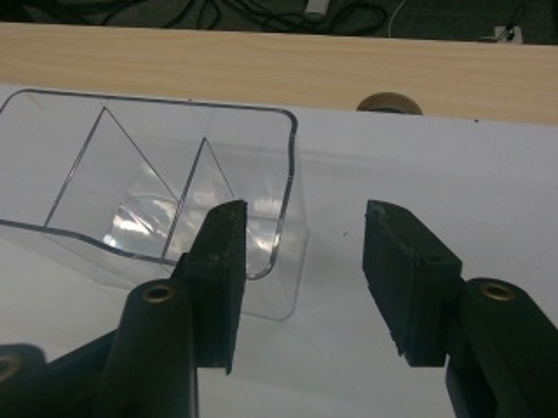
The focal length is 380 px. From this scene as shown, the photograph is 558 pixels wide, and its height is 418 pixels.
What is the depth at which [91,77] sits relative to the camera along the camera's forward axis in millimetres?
342

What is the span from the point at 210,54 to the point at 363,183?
189 mm

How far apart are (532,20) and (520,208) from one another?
1.07 meters

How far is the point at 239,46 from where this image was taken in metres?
0.33

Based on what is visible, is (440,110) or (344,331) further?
(440,110)

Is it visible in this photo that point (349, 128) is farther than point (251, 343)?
Yes

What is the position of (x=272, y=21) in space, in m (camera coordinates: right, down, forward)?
(-0.018, -0.561, 1.128)

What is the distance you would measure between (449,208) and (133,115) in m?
0.18

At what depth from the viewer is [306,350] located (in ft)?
0.65

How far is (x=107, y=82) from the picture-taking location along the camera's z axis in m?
0.34

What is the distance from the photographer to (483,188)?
0.23m

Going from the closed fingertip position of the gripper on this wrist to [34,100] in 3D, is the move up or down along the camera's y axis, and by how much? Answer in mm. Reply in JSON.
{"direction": "up", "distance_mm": 55}

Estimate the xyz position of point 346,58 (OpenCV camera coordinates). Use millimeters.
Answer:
(53, -120, 302)

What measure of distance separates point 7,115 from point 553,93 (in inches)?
12.92

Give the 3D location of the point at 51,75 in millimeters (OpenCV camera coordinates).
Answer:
(-214, -126, 351)

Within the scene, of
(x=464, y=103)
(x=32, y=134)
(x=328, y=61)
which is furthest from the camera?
(x=328, y=61)

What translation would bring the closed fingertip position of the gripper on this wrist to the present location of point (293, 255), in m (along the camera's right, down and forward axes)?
(0.001, 0.019, 0.096)

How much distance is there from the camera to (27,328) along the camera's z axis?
0.734ft

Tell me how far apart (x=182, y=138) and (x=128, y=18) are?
1.33 metres

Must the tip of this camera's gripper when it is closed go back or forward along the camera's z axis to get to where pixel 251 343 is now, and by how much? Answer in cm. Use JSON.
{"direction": "forward", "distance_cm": 9.0}

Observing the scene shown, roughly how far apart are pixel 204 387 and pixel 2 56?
39.0 cm

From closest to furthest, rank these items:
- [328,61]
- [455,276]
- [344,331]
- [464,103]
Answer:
[455,276]
[344,331]
[464,103]
[328,61]

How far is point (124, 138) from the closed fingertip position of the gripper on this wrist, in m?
0.13

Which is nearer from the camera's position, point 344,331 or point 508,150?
point 344,331

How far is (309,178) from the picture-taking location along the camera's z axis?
243mm

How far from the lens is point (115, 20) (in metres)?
1.27

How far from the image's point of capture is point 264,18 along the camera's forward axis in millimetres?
1139
